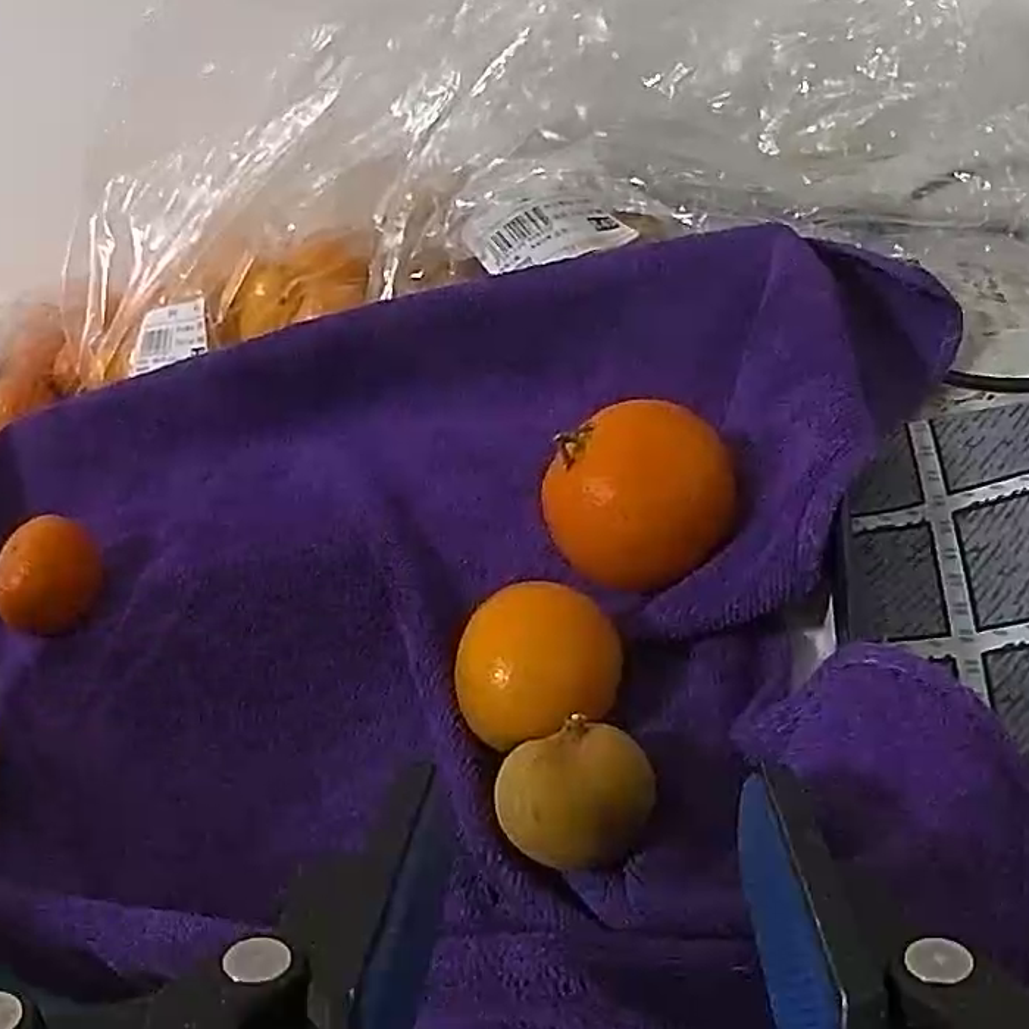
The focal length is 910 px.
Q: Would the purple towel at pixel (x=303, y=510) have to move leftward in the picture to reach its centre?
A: No.
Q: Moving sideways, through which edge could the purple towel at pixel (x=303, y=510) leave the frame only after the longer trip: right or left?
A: Right.
